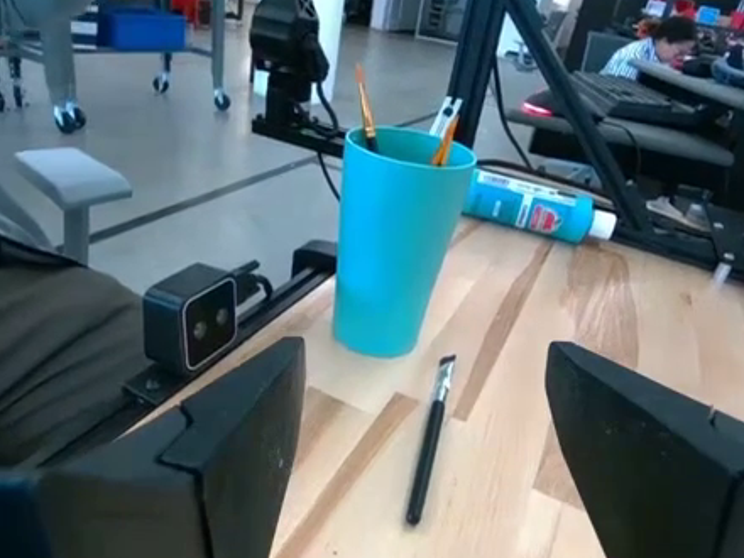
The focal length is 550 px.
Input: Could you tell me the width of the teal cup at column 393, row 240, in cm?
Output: 6.5 centimeters
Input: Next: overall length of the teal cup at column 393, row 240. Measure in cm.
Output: 14.5 centimeters
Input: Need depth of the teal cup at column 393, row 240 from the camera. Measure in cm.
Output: 30.8 centimeters
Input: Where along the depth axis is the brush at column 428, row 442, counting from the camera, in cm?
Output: 28.3 centimeters
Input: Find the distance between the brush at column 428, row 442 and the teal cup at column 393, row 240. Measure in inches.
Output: 4.3 inches
